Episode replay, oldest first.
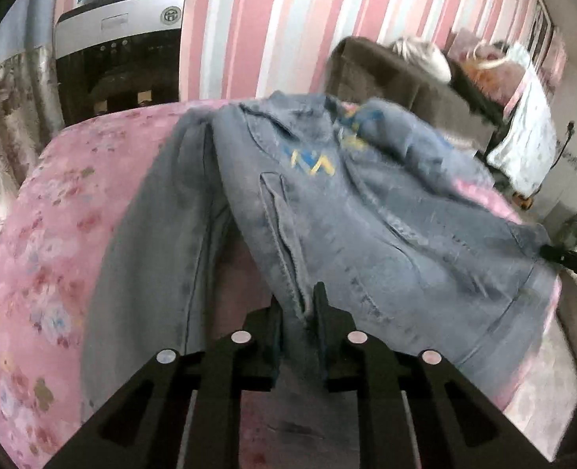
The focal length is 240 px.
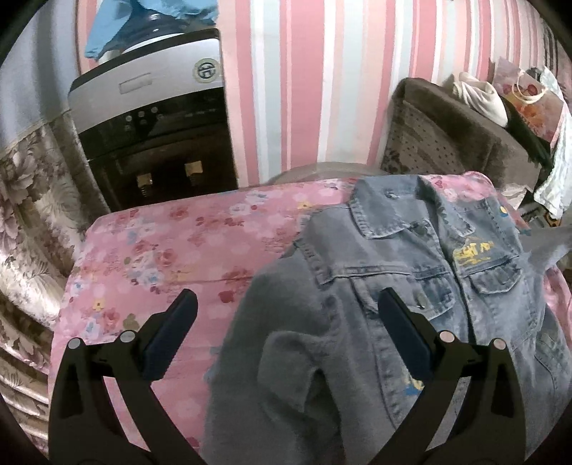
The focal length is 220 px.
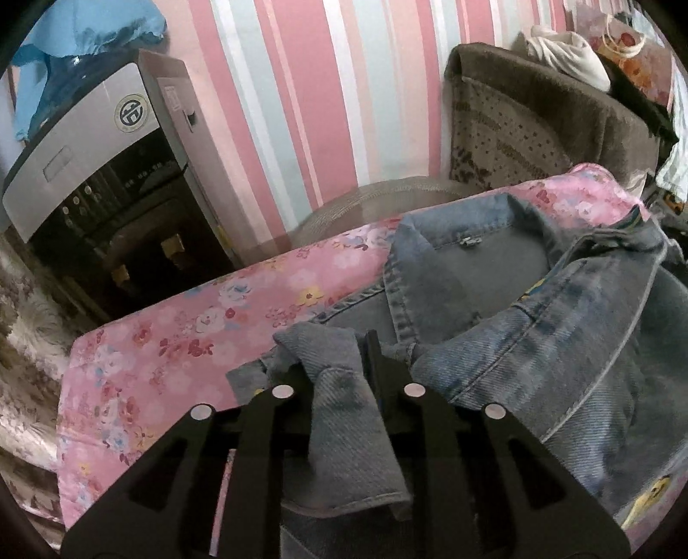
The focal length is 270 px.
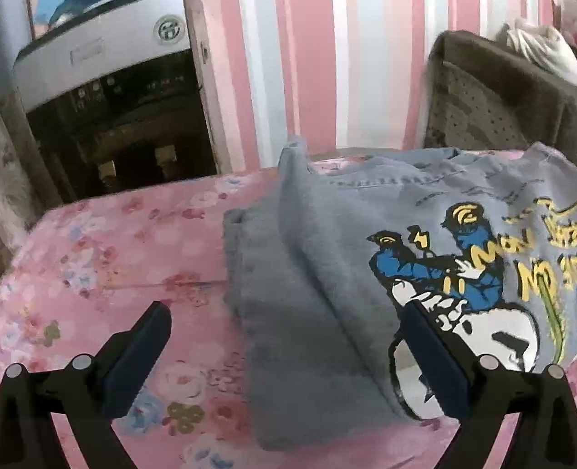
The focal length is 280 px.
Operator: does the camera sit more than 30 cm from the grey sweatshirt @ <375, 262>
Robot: no
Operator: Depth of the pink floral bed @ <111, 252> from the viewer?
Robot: 26.5 cm
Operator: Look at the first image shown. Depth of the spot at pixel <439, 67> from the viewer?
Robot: 66.5 cm
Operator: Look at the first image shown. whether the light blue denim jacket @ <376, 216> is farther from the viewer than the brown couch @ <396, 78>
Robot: no
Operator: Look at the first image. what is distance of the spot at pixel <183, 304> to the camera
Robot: 15.4 cm
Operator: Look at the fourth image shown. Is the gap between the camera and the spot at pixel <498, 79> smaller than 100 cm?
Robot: yes
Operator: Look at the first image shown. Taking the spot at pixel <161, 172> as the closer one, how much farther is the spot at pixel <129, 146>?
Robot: 8.6 cm
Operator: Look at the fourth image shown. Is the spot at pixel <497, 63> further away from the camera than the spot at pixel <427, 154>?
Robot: yes
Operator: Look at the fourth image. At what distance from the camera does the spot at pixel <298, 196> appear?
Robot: 19.8 cm
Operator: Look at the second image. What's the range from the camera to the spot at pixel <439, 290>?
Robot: 18.3 cm
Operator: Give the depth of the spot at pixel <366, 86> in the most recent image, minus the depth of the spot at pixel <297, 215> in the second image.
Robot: 38.1 cm
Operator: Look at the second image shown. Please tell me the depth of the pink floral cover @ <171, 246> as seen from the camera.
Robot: 28.7 cm
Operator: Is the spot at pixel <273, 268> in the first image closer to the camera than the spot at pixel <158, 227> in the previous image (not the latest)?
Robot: yes
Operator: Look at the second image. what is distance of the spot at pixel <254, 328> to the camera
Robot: 17.4 cm
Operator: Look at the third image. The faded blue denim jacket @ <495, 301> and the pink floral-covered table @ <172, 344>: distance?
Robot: 30.1 cm
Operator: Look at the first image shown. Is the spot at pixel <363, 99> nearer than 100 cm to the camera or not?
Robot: yes
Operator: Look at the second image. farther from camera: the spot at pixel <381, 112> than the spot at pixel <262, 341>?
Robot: yes
